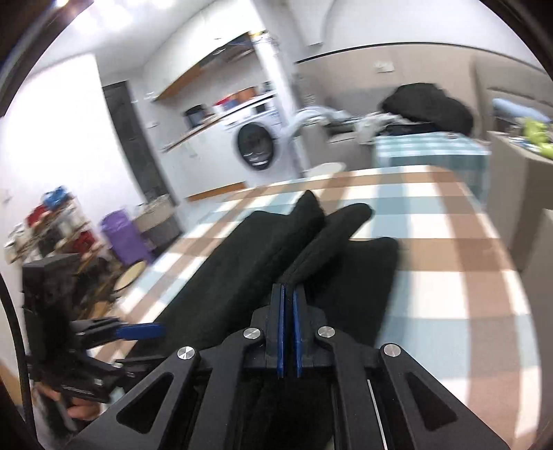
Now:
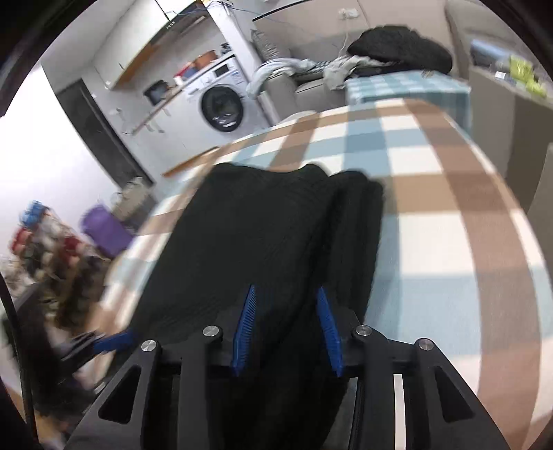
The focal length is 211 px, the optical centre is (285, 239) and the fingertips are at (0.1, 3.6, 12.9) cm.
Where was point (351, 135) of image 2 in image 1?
[379, 198]
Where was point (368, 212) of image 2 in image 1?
[384, 266]
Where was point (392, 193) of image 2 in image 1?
[408, 252]
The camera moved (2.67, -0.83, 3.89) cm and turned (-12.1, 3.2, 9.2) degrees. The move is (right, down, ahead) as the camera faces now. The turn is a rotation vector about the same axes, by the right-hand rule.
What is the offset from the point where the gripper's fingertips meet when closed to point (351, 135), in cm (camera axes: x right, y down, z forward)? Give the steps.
In image 1: (379, 198)
Lens distortion: too large to triangulate
Depth ≈ 28.2 cm
Right of the camera ≈ 10.0 cm
Down from the camera ≈ -15.8 cm
From the fingertips = (right, down, depth) - fingertips = (10.0, -15.8, 28.2) - (0.1, 3.6, 12.9) = (9.9, -19.4, 15.3) cm
Is that point where the fingertips would close? no
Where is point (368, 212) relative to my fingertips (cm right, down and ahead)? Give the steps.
In image 1: (384, 266)
Lens distortion: small
Without the rotation = (384, 266) rotated by (12.1, -3.2, -9.2) degrees = (370, 206)
Parallax in y = 206 - 212 = -6 px, too small to triangulate
Depth ≈ 14.3 cm
Right of the camera ≈ 6.0 cm
Down from the camera ≈ -2.0 cm
From the fingertips = (right, down, depth) - fingertips = (6.0, -2.0, 14.3) - (0.1, 3.6, 12.9) = (5.9, -5.6, 1.4) cm
Is that point where the fingertips would close? no
